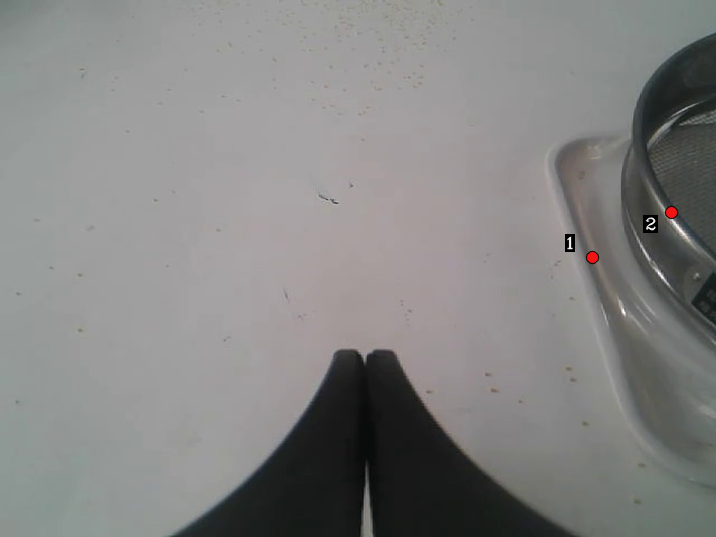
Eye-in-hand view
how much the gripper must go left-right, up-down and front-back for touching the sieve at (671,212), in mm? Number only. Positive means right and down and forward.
+120, -8, +105
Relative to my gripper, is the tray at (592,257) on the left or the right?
right
